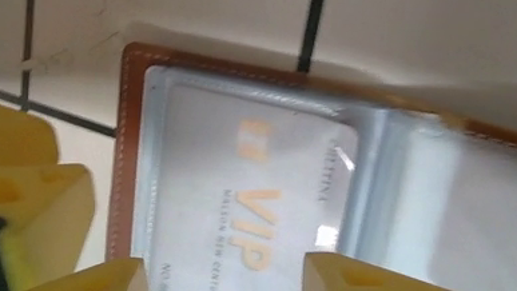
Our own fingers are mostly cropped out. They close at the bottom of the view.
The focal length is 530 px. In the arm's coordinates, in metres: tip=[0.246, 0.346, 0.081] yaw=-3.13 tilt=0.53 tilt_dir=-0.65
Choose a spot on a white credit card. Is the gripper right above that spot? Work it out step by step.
White credit card: at (253, 176)
Going straight down, the gripper lands at: (306, 187)
Offset right in the picture ≈ -0.015 m
Offset up in the picture ≈ 0.002 m
Picture right, in the arm's axes = (cos(yaw), sin(yaw)) = (cos(-3.13), sin(-3.13)) = (-1.000, -0.012)
Picture up, in the arm's axes = (-sin(yaw), cos(yaw)) = (0.012, -1.000)
Move = offset right * picture right + offset up * picture up = -0.015 * (-1.000, -0.012) + 0.002 * (0.012, -1.000) = (0.015, -0.002) m
Target = tip + move = (0.246, 0.346) + (0.015, -0.002) = (0.261, 0.344) m
Distance to move = sqrt(0.015^2 + (-0.002)^2) = 0.015 m
Lined up (within 0.02 m)? 0.015 < 0.02, so yes
